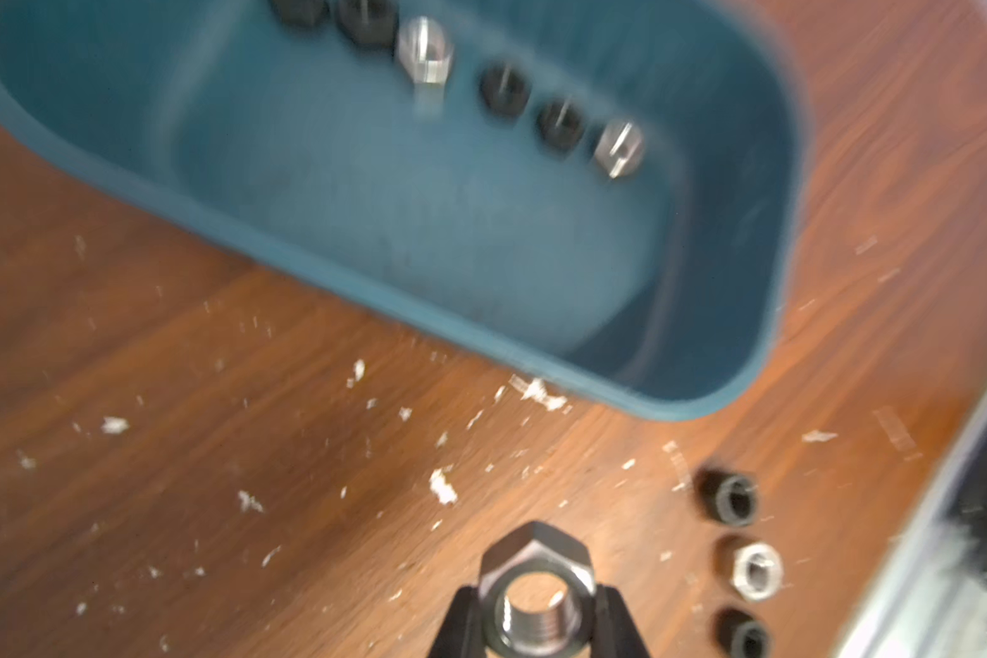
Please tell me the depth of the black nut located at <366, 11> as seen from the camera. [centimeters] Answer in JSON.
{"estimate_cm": 18.7}
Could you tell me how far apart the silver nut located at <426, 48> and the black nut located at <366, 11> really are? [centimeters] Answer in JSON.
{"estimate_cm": 2.7}
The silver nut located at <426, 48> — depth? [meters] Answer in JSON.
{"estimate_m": 0.194}
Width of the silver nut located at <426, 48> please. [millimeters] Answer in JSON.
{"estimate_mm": 26}
